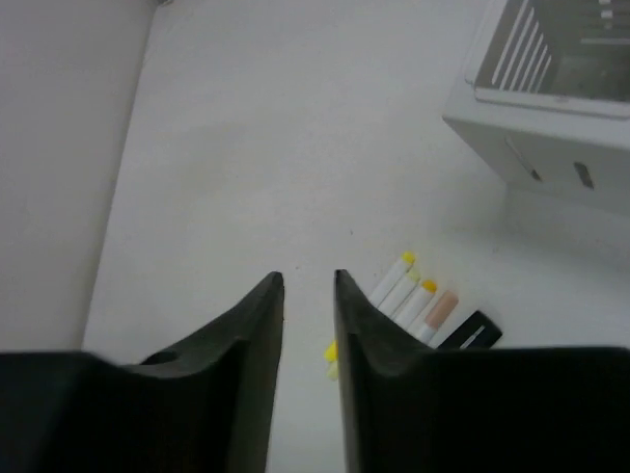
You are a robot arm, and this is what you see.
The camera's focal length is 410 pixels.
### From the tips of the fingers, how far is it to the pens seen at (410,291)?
~21.0 centimetres

